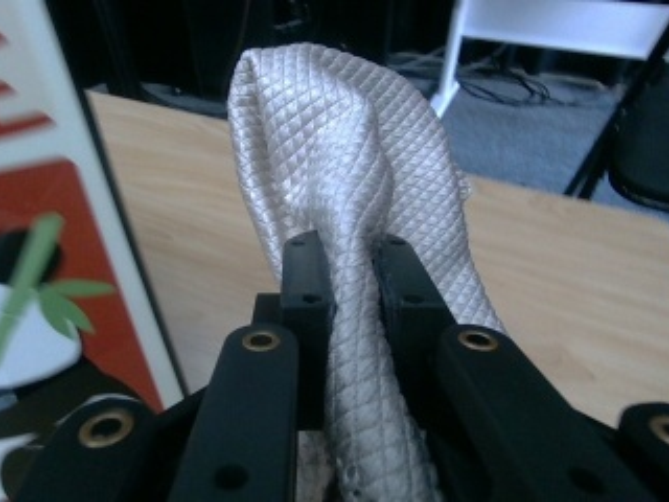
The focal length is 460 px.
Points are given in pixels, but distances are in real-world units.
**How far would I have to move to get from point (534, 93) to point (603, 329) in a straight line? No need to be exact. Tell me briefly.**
Approximately 178 cm.

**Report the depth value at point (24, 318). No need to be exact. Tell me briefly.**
Looks like 18 cm.

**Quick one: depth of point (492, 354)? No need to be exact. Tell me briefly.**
7 cm, roughly.

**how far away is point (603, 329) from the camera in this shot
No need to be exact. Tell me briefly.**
32 cm, roughly.

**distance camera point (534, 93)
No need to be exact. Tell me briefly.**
185 cm or so.

